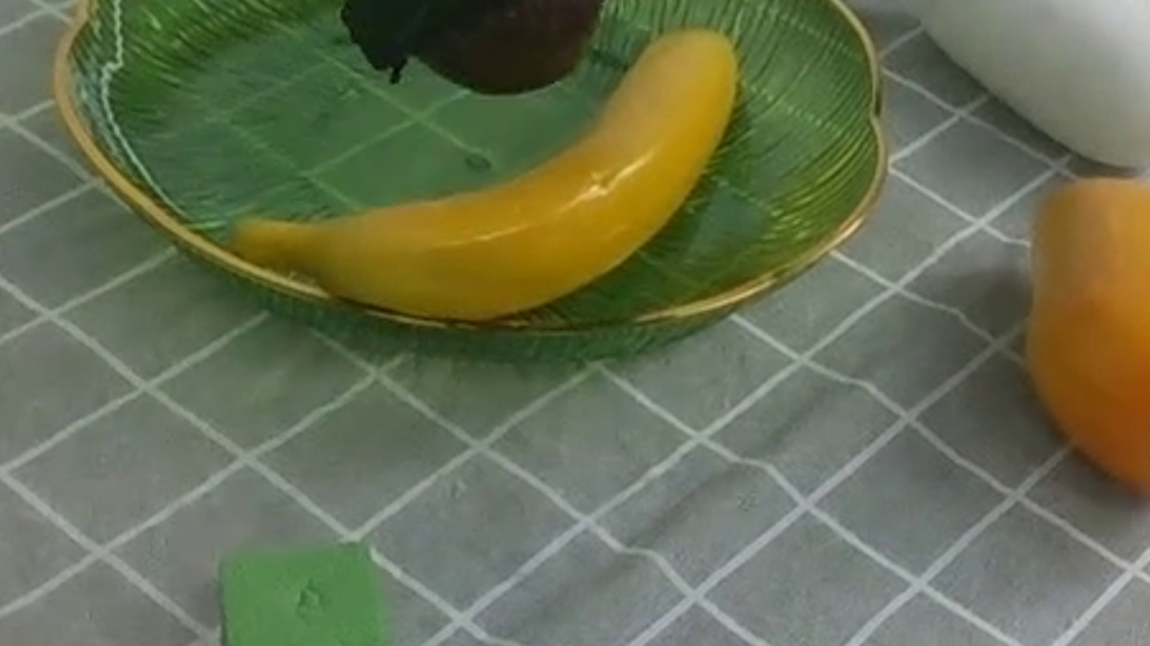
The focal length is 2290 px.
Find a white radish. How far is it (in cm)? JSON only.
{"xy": [1077, 49], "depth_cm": 74.7}
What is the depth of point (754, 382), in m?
0.662
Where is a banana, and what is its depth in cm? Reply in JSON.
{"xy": [479, 253], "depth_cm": 62.2}
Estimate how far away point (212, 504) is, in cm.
59.2
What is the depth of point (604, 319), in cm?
63.5
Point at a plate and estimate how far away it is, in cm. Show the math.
Pixel: (230, 113)
Opposite edges: (69, 27), (868, 208)
Span in pixels = √((868 - 69)² + (208 - 27)²) = 819 px
Physical span ≈ 24.4 cm
Distance = focal length × physical span / span in pixels = 2290 × 24.4 / 819 = 68.2 cm
